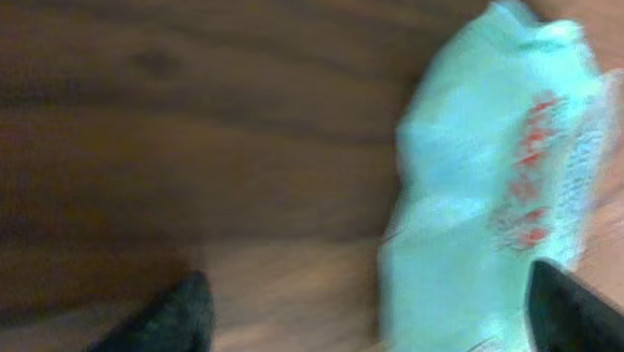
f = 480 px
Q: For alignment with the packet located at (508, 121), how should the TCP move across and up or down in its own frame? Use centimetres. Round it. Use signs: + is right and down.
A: 4, -2
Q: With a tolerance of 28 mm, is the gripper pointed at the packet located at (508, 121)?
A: No
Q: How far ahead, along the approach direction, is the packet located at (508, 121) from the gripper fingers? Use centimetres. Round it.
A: 4
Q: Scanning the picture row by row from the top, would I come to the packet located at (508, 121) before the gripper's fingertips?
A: Yes
